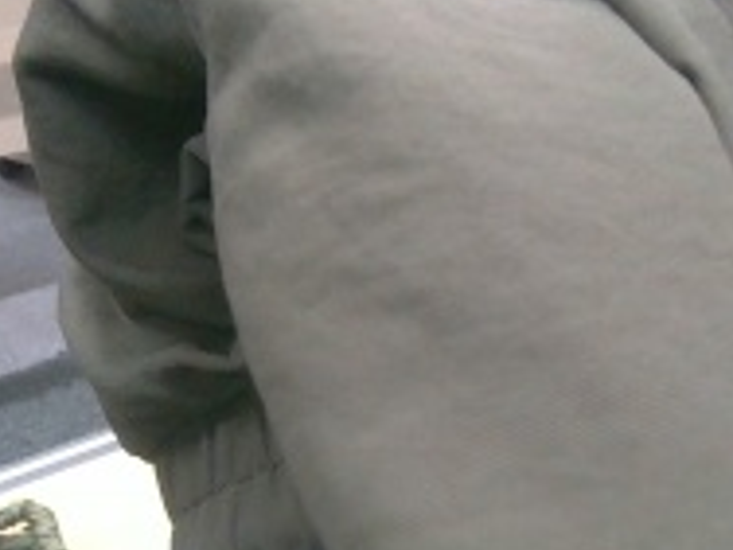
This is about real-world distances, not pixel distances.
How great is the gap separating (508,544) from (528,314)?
1.8cm

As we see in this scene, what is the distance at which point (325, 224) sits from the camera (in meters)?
0.072

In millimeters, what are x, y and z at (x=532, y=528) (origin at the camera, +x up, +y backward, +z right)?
(-18, -58, 12)

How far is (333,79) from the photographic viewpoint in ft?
0.246

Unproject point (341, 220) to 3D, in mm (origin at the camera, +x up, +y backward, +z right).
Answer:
(4, -72, -2)

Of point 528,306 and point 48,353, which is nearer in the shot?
point 528,306

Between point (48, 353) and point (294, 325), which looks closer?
point (294, 325)

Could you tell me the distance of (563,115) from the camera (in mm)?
75

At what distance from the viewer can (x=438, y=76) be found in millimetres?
75

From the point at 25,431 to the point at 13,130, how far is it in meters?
0.453

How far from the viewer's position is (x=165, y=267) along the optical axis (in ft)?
0.448

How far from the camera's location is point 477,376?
64 mm

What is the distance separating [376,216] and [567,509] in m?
0.028

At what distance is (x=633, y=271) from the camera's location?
2.65 inches

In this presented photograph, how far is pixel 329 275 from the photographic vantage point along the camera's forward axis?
71 millimetres

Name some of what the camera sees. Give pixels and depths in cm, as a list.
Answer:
- cloth [594, 329]: 6.4 cm
